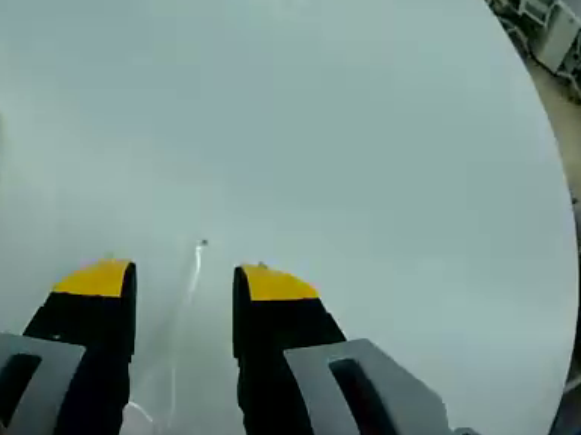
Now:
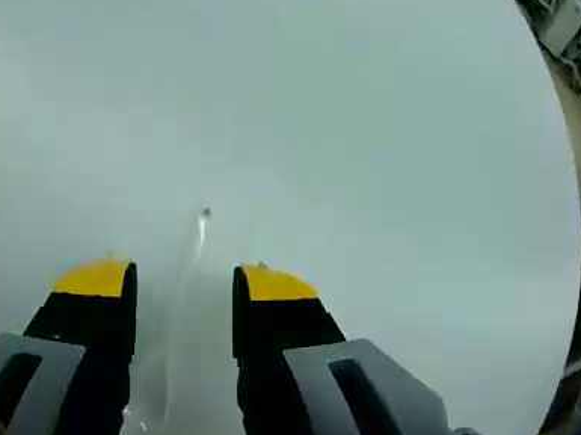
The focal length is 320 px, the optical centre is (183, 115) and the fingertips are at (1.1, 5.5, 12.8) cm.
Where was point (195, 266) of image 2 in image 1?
[193, 291]
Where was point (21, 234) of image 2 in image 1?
[42, 262]
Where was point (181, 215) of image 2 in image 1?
[182, 243]
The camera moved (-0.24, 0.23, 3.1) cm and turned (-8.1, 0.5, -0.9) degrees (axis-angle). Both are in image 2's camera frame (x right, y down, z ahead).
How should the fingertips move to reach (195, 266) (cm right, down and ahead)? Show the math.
In image 1: (193, 291)
Lens distortion: too large to triangulate
Depth: about 13.7 cm
Right of the camera: about 0.5 cm
Down from the camera: about 7.0 cm
From the fingertips = (right, down, depth) - fingertips = (0.5, 7.0, 13.7) - (1.1, 5.5, 12.8) = (-0.6, 1.5, 0.9) cm
If I closed now, would that point be between the fingertips? maybe
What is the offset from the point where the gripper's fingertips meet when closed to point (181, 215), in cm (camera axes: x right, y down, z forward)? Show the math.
In image 1: (182, 243)
Lens distortion: too large to triangulate
Depth: about 15.0 cm
Right of the camera = (x - centre x) * depth / focal length = (181 - 183) * 15.0 / 320 = -0.1 cm
Down from the camera = (y - centre y) * depth / focal length = (215 - 115) * 15.0 / 320 = 4.7 cm
From the fingertips = (right, down, depth) - fingertips = (-0.1, 4.7, 15.0) - (1.1, 5.5, 12.8) = (-1.2, -0.8, 2.2) cm
If I closed now, would that point be between the fingertips? no
